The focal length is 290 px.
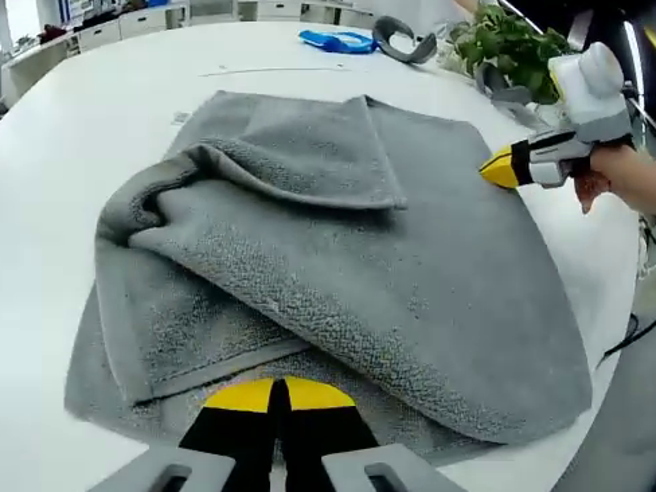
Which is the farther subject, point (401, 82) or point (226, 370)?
point (401, 82)

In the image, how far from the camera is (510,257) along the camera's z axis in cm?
18.5

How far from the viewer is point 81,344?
0.333 feet

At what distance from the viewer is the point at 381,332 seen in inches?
4.69

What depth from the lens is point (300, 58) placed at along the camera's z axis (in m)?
0.433

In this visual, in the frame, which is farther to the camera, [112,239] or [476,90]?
[476,90]

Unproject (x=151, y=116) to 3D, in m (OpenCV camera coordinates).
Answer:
(-0.189, -0.145, 0.245)

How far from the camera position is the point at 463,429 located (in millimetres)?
101

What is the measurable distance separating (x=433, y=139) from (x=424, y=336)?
242 mm

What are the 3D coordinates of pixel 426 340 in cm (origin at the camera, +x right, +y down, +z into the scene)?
(4.9, 4.5, 12.7)

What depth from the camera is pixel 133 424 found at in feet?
0.286

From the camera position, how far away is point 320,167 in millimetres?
191

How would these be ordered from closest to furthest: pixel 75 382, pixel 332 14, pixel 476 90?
pixel 75 382
pixel 476 90
pixel 332 14

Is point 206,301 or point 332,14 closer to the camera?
point 206,301

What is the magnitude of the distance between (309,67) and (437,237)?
368 mm

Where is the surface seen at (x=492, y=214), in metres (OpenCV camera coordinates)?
(0.141, -0.027, 0.211)

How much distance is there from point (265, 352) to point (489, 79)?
2.641ft

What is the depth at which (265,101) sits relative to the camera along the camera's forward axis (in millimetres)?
287

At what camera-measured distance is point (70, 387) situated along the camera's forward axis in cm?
8.6

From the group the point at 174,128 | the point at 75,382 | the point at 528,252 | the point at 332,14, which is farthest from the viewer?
the point at 332,14

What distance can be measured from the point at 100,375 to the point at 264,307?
93 mm

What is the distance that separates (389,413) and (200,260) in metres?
0.111

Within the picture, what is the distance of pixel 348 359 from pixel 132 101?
379mm
